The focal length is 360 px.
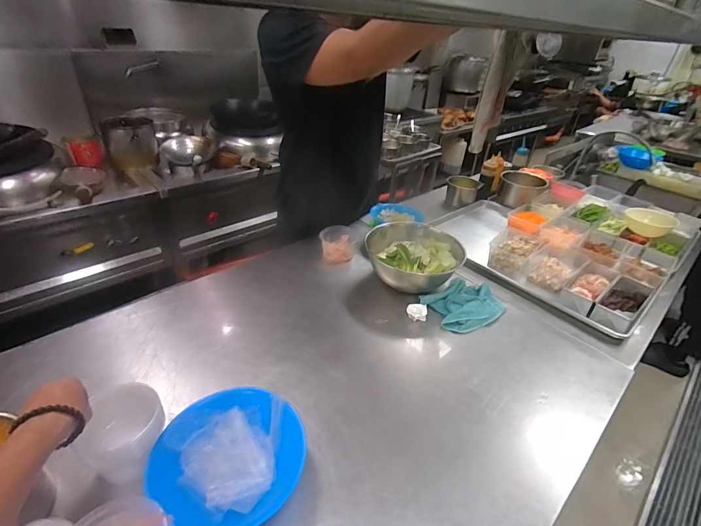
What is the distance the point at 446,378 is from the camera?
29.78 inches

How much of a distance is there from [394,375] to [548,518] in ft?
1.10

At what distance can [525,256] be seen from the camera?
1.07 meters

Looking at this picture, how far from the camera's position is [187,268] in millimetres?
2008

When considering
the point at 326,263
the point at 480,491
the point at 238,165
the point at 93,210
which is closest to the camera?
the point at 480,491

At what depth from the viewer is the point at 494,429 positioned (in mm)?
655

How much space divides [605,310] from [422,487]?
2.127 feet

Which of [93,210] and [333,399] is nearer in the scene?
[333,399]

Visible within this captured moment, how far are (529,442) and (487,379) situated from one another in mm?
135

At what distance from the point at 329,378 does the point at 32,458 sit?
18.81 inches

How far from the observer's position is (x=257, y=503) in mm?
524

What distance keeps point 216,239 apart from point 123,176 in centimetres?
51.9

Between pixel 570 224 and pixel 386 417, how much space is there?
3.414ft

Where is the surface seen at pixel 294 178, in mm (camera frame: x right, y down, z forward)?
(-178, -268, 1163)

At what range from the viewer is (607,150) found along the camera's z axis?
2054 mm

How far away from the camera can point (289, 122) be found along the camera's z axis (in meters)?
1.06

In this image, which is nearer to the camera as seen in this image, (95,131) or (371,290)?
(371,290)

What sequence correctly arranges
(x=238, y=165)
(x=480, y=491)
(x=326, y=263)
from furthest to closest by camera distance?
1. (x=238, y=165)
2. (x=326, y=263)
3. (x=480, y=491)

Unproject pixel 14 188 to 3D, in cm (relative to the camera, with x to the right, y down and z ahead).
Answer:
(-143.0, -31.8, 154.9)

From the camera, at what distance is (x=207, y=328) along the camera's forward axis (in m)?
0.83

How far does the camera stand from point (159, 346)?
791mm

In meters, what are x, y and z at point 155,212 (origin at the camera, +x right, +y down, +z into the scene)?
(-0.891, -0.231, 1.663)

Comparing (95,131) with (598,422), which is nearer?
(598,422)
